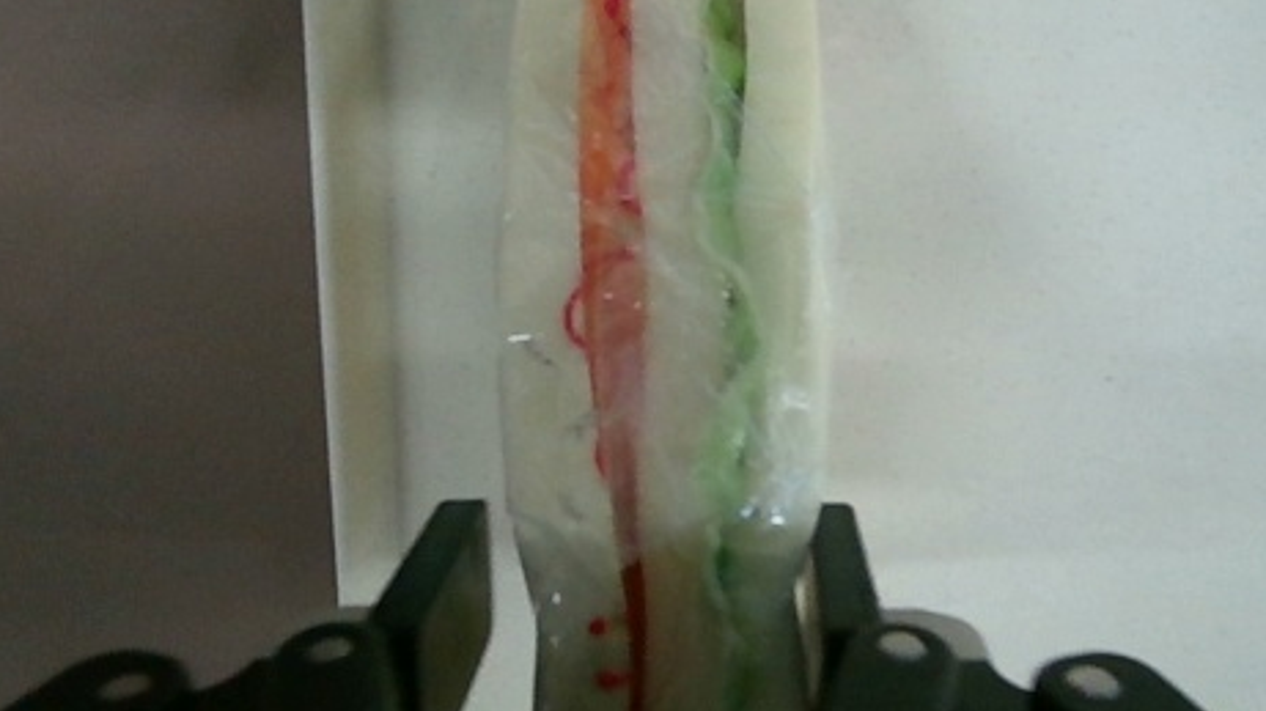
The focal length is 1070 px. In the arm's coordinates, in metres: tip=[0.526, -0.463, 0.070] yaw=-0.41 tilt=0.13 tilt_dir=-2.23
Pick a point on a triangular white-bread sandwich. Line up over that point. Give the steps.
Triangular white-bread sandwich: pixel (663, 270)
Spot straight below the gripper: (650, 550)
Error right in the picture ~ 0.005 m
Error up in the picture ~ 0.051 m
Picture right, in the arm's axes = (cos(yaw), sin(yaw)) = (cos(-0.41), sin(-0.41)) = (0.917, -0.399)
Picture up, in the arm's axes = (-sin(yaw), cos(yaw)) = (0.399, 0.917)
Move = error right * picture right + error up * picture up = 0.005 * (0.917, -0.399) + 0.051 * (0.399, 0.917) = (0.025, 0.045) m
Target = tip + move = (0.526, -0.463) + (0.025, 0.045) = (0.551, -0.418) m
Length of the move = sqrt(0.025**2 + 0.045**2) = 0.051 m
Lined up before moving (within 0.02 m)? 0.051 >= 0.02, so no
